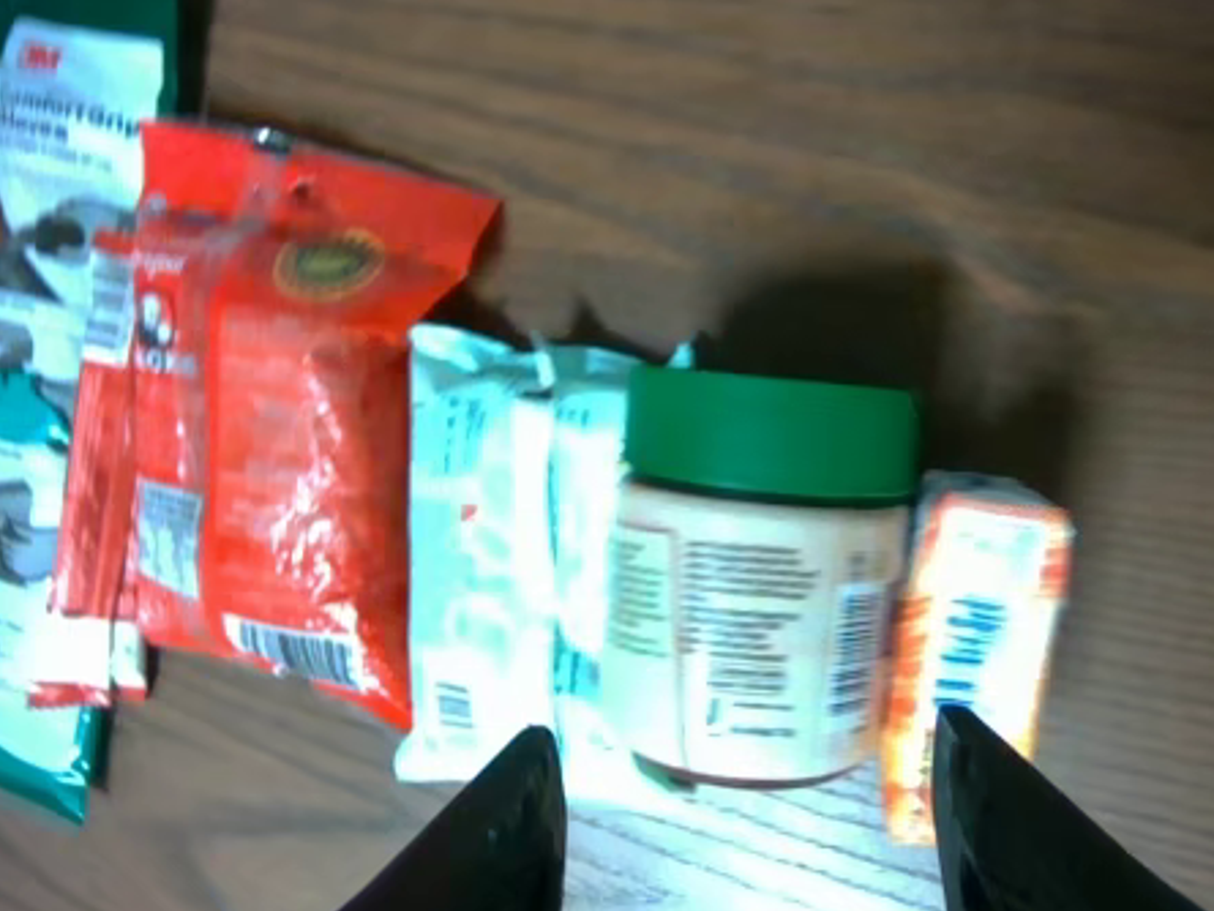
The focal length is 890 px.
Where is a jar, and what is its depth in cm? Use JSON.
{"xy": [762, 527], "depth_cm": 16.8}
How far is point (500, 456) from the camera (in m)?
0.235
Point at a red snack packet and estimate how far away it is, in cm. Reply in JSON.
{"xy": [306, 244], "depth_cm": 24.7}
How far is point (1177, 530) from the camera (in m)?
0.213
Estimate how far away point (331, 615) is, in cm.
24.1
